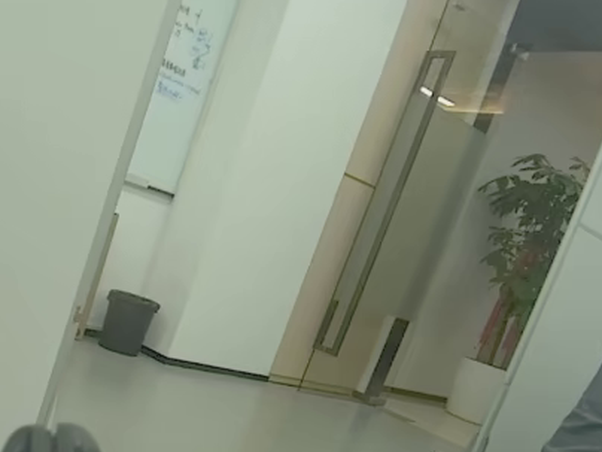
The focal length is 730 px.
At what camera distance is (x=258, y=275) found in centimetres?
389.7

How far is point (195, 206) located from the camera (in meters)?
3.81

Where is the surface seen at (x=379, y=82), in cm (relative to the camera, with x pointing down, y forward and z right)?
(-70.3, 416.3, 35.4)

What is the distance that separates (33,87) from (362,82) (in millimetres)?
3114

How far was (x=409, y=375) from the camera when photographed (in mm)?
4677

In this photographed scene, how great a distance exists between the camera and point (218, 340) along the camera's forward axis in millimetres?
3801

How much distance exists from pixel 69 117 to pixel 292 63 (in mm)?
2692

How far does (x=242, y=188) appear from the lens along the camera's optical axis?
372.3 cm

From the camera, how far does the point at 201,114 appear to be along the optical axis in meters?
3.91

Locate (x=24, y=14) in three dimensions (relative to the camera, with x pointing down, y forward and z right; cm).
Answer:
(-31.5, 106.0, -39.0)

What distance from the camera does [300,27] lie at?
375.0 cm

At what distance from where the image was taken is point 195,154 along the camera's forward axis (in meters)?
3.90

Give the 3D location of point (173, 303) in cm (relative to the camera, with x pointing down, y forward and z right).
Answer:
(38.1, 373.4, -61.0)

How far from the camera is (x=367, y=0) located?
13.129 feet
